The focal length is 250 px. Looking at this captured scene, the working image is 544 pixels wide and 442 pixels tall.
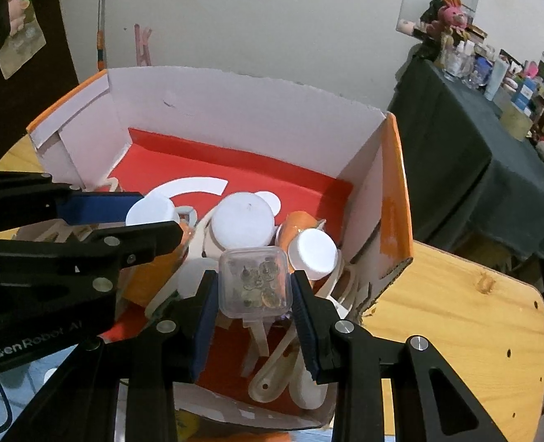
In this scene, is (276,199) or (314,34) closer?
(276,199)

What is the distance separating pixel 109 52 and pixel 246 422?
1.548 meters

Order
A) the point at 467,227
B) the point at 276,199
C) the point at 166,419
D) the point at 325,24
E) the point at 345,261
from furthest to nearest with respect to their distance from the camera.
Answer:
the point at 325,24
the point at 467,227
the point at 276,199
the point at 345,261
the point at 166,419

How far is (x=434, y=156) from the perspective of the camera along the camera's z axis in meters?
0.532

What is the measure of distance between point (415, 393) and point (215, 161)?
0.828 ft

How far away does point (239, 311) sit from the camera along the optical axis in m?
0.108

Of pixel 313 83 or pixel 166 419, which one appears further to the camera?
pixel 313 83

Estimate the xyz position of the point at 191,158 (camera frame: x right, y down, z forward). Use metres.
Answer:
(-0.086, -0.067, 0.260)

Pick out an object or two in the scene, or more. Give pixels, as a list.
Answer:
- small clear case (255, 282)

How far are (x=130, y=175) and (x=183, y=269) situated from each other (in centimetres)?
16.5

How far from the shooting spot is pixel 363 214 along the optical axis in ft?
0.598

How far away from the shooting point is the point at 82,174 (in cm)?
20.9

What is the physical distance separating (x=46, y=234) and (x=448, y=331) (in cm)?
36.9

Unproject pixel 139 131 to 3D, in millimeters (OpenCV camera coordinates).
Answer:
(-148, -101, 246)

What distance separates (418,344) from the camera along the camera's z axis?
0.217 ft

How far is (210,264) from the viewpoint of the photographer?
0.141m

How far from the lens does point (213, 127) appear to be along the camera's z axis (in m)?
0.226

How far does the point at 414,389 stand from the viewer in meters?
0.051
